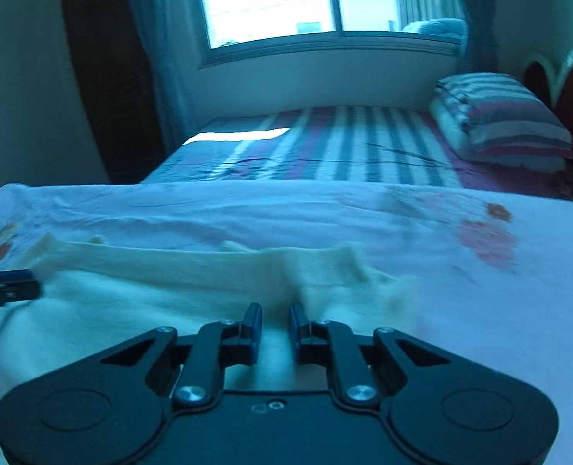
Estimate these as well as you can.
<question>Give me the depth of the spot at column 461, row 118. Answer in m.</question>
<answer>0.946 m</answer>
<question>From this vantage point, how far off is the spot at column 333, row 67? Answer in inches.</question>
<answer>58.9 in</answer>
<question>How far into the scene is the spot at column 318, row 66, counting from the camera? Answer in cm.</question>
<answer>151.1 cm</answer>
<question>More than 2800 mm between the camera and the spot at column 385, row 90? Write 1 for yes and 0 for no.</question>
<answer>0</answer>
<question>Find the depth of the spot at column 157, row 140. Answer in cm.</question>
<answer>195.6 cm</answer>
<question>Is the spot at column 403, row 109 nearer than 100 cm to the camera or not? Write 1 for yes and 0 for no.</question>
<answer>0</answer>
